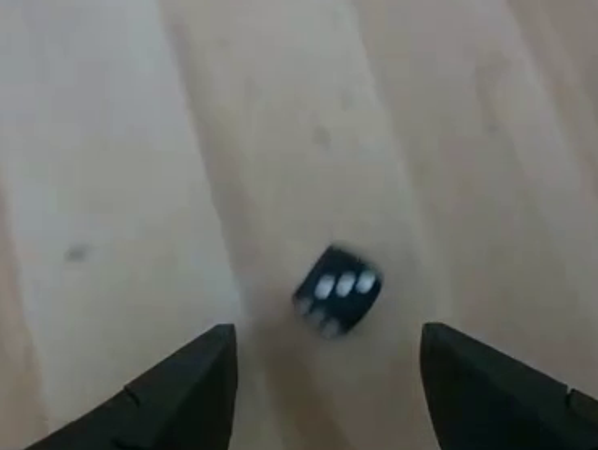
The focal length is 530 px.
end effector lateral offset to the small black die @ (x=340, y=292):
right 1 mm
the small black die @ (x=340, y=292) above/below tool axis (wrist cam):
up 11 mm
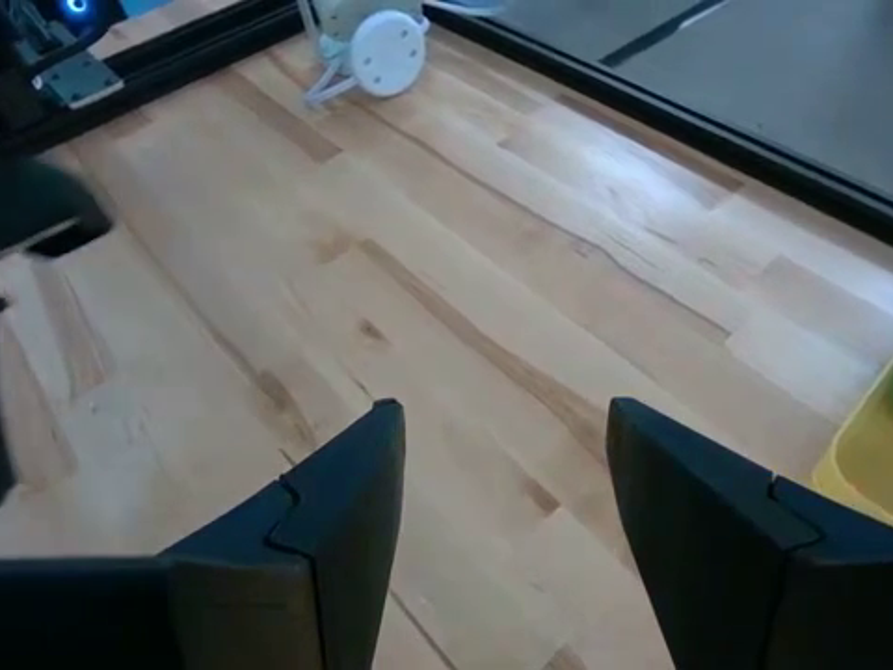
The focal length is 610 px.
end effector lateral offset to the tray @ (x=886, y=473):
right 193 mm
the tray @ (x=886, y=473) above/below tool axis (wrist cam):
down 110 mm
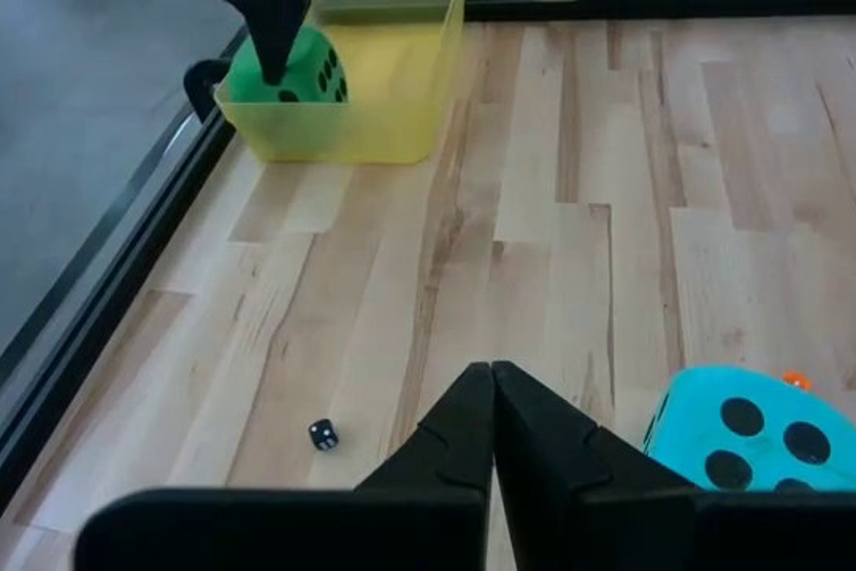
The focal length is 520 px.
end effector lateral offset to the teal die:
right 120 mm
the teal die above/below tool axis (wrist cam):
down 74 mm
